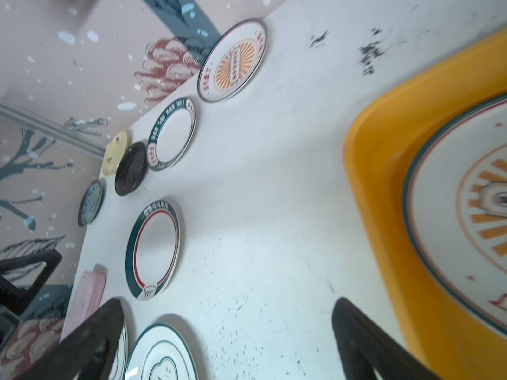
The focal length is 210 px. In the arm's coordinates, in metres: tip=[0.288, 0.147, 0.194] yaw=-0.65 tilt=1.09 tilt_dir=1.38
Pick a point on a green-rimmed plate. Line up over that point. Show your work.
Green-rimmed plate: at (151, 252)
Where the gripper would land: (339, 302)
Gap right in the image ≈ -0.340 m
Gap up in the image ≈ 0.085 m
Image right, in the arm's axes = (cos(yaw), sin(yaw)) = (cos(-0.65), sin(-0.65)) = (0.796, -0.605)
Image up, in the arm's axes = (-sin(yaw), cos(yaw)) = (0.605, 0.796)
Move = gap right * image right + gap up * image up = -0.340 * (0.796, -0.605) + 0.085 * (0.605, 0.796) = (-0.219, 0.273) m
Target = tip + move = (0.288, 0.147) + (-0.219, 0.273) = (0.069, 0.420) m
Length of the move = sqrt((-0.219)^2 + 0.273^2) = 0.350 m
Lined up before the move (within 0.02 m)? 0.350 >= 0.02, so no
